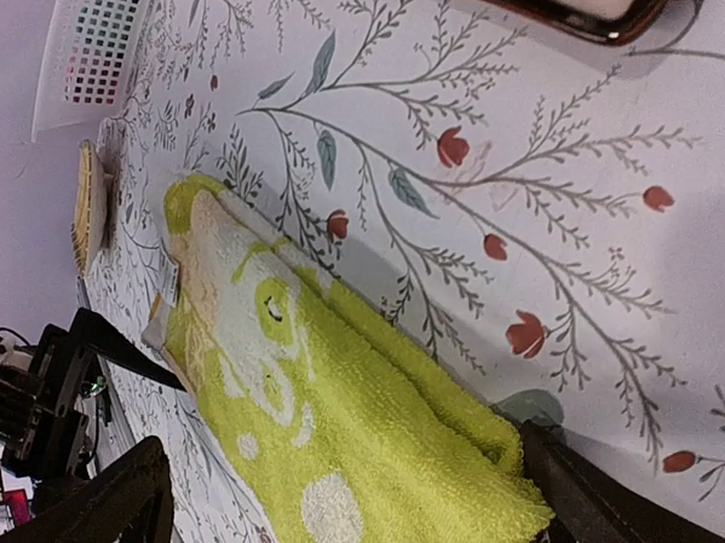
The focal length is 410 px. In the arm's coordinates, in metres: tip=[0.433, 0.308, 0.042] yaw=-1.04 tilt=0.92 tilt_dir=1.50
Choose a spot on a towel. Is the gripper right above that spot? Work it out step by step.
Towel: pixel (357, 445)
Where the gripper would land: (378, 445)
Error right in the picture: about -0.014 m
Error up in the picture: about -0.006 m
Picture right, in the arm's axes = (cos(yaw), sin(yaw)) = (cos(-1.04), sin(-1.04)) = (0.506, -0.862)
Picture up, in the arm's axes = (-sin(yaw), cos(yaw)) = (0.862, 0.506)
Move = error right * picture right + error up * picture up = -0.014 * (0.506, -0.862) + (-0.006) * (0.862, 0.506) = (-0.012, 0.009) m
New position = tip + move = (0.433, 0.308) + (-0.012, 0.009) = (0.421, 0.317) m
Distance to move = sqrt((-0.012)^2 + 0.009^2) = 0.015 m
Lined up (within 0.02 m)? 0.015 < 0.02, so yes
